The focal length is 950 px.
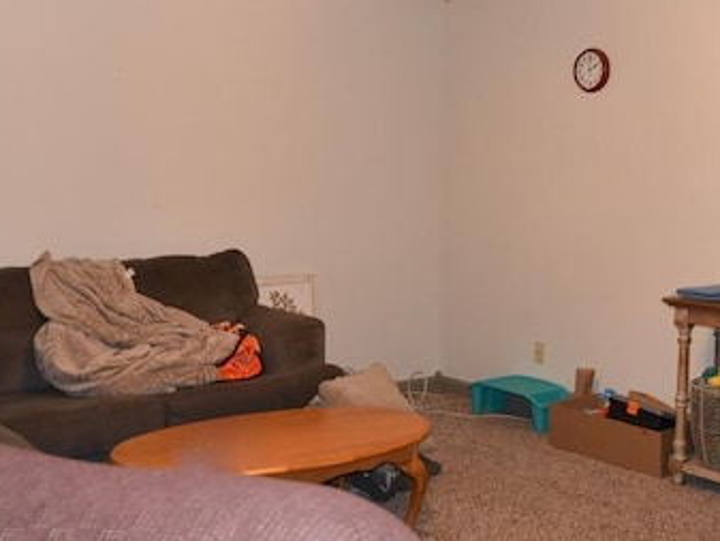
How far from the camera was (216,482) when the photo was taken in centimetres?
74

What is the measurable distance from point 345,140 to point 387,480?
2172mm

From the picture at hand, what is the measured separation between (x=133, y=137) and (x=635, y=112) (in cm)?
246

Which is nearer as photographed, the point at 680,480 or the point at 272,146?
the point at 680,480

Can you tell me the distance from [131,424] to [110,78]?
1.74 m

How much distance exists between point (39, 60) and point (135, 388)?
1.61 metres

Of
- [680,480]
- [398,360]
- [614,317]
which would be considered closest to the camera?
[680,480]

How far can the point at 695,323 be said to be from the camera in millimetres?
3889

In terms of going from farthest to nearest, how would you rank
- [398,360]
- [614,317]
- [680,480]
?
[398,360] > [614,317] > [680,480]

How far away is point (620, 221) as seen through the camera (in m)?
4.69

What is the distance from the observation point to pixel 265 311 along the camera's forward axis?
4.58 m

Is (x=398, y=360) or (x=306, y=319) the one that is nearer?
(x=306, y=319)

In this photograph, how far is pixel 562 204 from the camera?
5.00 meters

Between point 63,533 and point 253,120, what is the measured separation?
4.38 meters

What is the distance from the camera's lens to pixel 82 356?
12.7 ft

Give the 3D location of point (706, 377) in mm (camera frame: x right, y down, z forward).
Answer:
(1473, 454, 3983)

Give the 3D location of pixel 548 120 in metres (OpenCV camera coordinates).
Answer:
(1.02, -0.81, 5.05)

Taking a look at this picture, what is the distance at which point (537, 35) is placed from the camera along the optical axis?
5.07 meters

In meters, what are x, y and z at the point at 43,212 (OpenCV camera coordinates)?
(-1.44, -0.27, 4.43)

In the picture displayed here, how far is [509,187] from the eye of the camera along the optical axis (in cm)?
530

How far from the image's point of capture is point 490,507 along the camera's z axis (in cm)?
375

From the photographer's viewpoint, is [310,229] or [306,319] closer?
[306,319]

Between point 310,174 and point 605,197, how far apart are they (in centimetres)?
161
